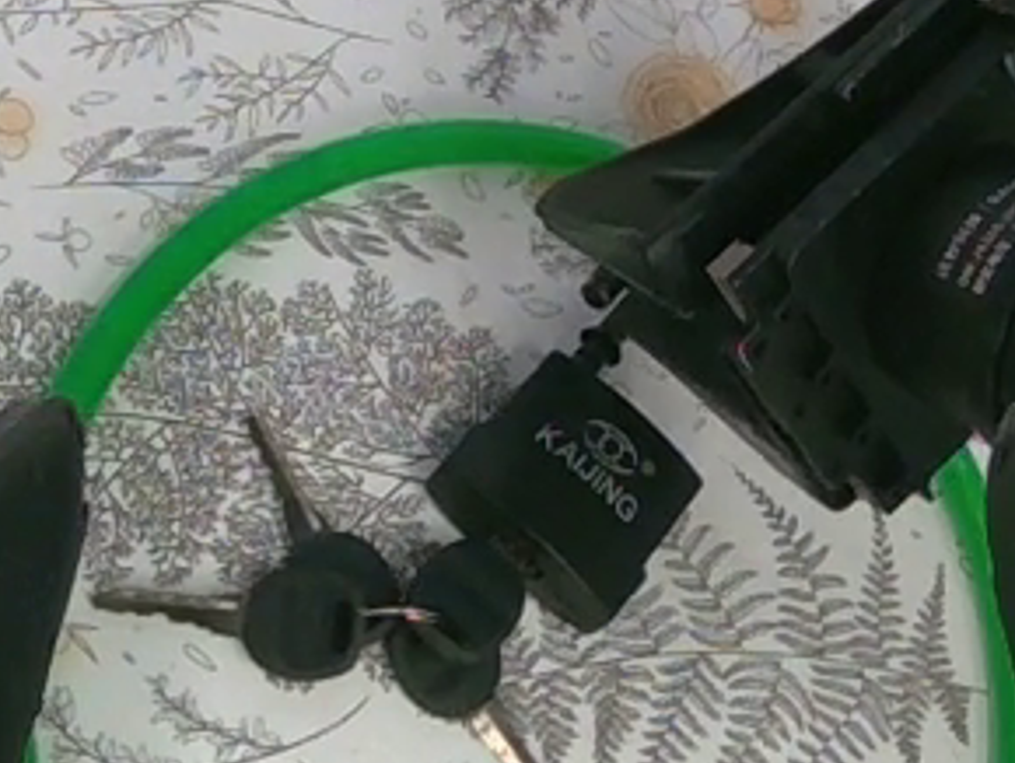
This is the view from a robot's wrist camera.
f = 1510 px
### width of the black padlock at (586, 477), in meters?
0.052m.

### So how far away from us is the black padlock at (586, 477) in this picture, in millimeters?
374mm.

